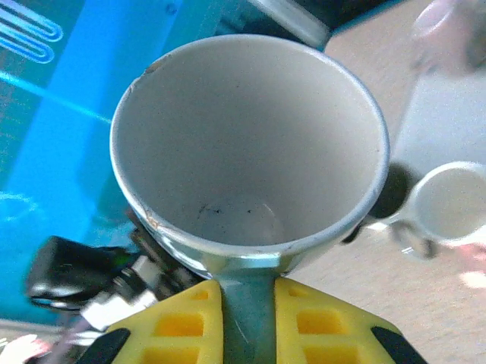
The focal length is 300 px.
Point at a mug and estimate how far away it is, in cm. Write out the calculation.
Location: (443, 211)
Edges: (425, 175), (444, 245)
Size in the image = √((444 − 425)² + (245 − 175)²) = 73 px
Physical size ≈ 7.9 cm
Distance from the camera = focal length × physical size / size in the image = 300 × 7.9 / 73 = 32.5 cm
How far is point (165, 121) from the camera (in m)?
0.102
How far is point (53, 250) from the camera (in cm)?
26.2
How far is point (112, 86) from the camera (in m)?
0.716
